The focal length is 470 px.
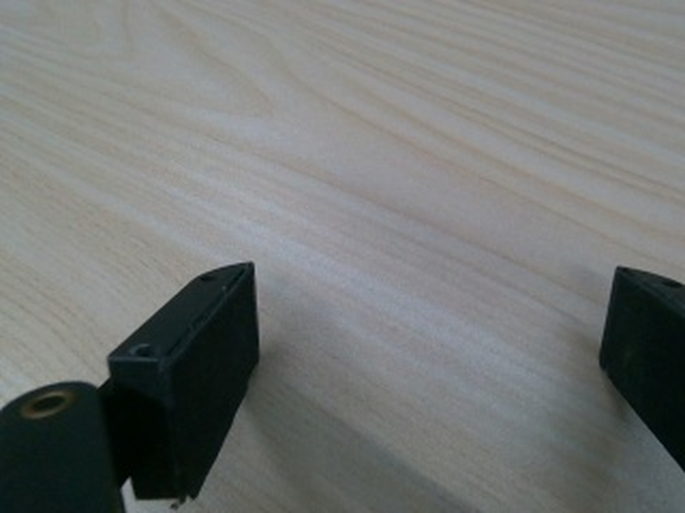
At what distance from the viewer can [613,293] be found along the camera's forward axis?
0.269ft

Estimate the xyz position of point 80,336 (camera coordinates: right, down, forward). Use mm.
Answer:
(-60, 19, 113)

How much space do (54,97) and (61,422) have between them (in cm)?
13.3

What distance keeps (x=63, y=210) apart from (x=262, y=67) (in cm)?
7.3

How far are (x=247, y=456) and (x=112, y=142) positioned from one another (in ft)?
0.326

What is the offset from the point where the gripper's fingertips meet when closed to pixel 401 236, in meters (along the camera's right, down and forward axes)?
(-0.004, -0.012, 0.008)

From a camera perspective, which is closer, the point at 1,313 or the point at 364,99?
the point at 1,313

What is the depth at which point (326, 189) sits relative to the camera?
0.420 feet

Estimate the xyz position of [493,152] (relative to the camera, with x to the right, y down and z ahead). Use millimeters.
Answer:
(43, -30, 130)

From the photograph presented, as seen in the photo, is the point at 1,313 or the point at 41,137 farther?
the point at 41,137

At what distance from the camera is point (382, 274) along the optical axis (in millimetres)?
114

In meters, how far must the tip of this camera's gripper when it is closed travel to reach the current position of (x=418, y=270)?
0.004

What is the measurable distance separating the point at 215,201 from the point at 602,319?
0.336 ft

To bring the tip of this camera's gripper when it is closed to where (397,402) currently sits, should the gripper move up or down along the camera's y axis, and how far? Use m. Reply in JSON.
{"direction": "down", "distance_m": 0.025}

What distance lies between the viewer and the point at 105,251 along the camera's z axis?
0.406 feet

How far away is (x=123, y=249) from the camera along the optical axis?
124 mm

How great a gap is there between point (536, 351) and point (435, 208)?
4.4cm

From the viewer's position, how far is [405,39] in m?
0.156

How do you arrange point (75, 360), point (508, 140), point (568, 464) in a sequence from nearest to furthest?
point (568, 464), point (75, 360), point (508, 140)

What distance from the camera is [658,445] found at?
0.089 metres

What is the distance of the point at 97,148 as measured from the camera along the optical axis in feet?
0.464

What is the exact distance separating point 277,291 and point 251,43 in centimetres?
9.4

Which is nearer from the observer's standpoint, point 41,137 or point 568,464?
point 568,464

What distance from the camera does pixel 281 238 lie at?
121mm

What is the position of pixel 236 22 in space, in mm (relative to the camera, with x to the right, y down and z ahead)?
(-37, -82, 166)

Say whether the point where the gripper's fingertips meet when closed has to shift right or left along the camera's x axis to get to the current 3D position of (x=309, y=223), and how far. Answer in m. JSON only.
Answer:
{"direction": "left", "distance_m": 0.027}

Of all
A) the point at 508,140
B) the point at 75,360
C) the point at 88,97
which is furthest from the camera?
the point at 88,97
